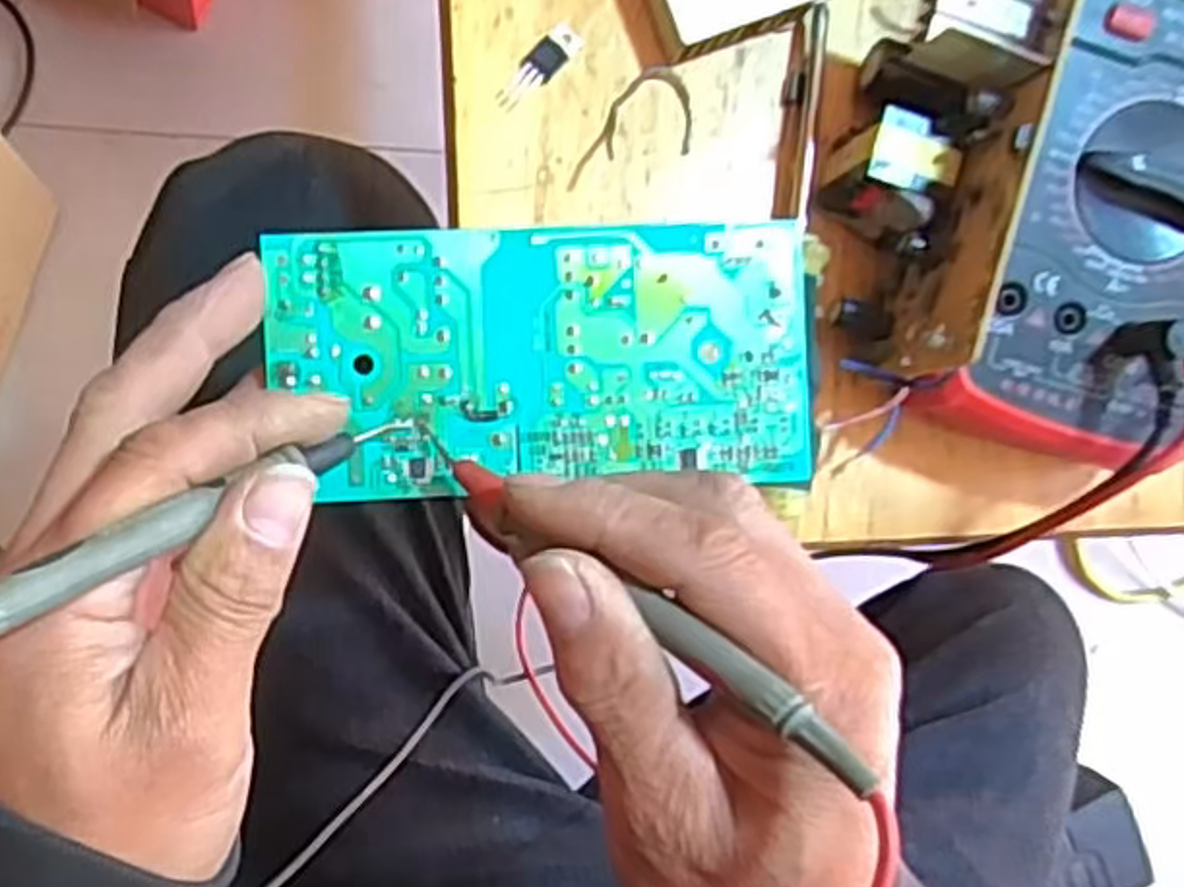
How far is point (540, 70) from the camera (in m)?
0.343
